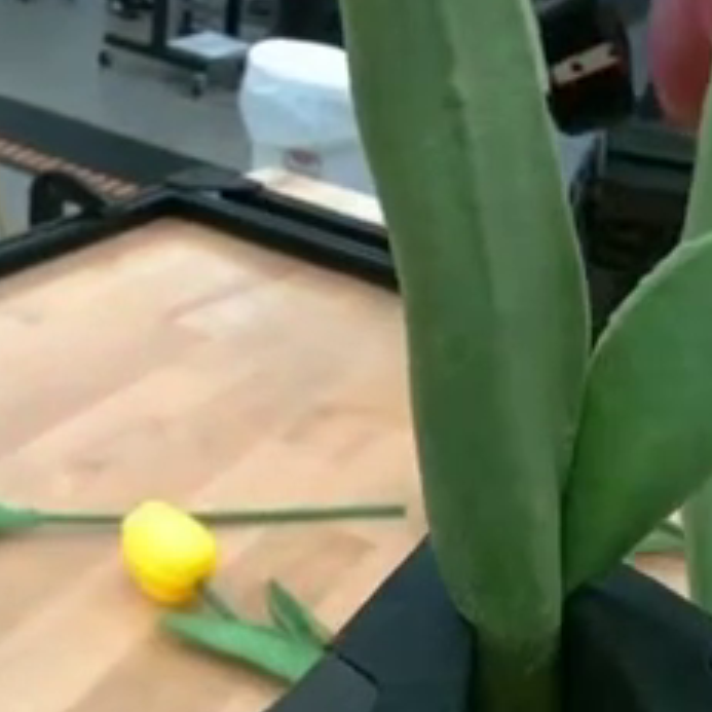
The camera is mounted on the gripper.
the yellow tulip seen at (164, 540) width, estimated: 4 centimetres
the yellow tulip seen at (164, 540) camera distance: 43 centimetres
